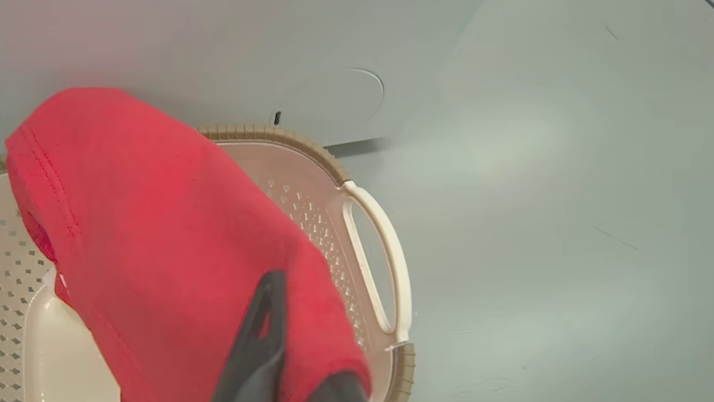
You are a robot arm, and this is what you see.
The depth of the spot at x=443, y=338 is forty-six centimetres.
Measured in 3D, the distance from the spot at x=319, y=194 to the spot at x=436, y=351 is twenty-four centimetres.
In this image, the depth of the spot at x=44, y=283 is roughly thirty centimetres.
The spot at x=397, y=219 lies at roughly fifty centimetres from the camera.
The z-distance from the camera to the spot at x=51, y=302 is thirty-one centimetres.
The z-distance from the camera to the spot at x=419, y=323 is forty-six centimetres.
